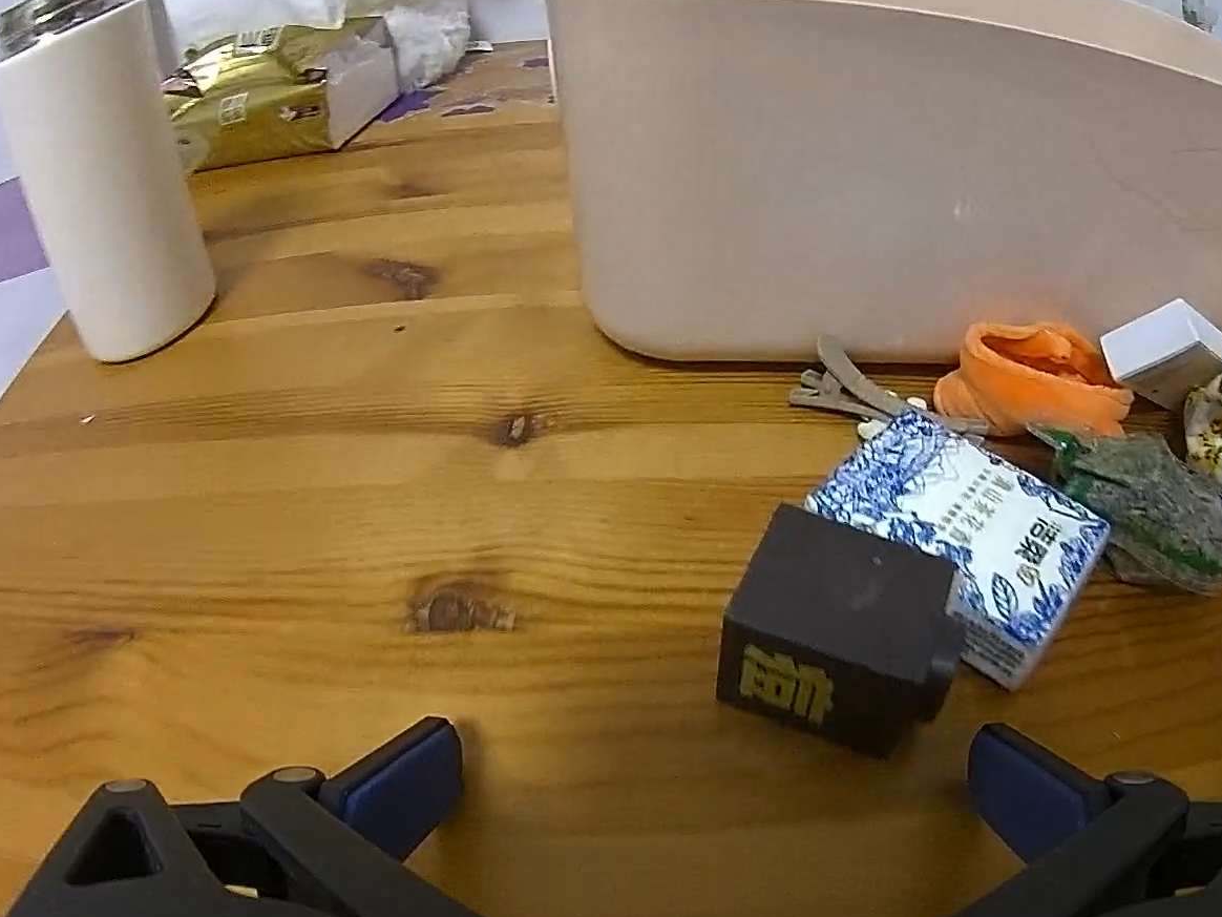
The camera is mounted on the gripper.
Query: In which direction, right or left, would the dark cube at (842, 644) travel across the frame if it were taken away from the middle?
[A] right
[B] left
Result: A
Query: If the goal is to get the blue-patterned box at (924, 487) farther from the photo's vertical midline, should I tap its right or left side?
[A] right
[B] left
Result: B
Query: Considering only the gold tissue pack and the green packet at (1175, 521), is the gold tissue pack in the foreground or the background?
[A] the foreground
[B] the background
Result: B
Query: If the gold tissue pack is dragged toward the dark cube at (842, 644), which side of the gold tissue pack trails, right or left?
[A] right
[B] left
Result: B
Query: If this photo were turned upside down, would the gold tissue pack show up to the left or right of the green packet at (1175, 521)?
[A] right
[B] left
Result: A
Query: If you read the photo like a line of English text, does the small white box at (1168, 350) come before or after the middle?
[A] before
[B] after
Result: B
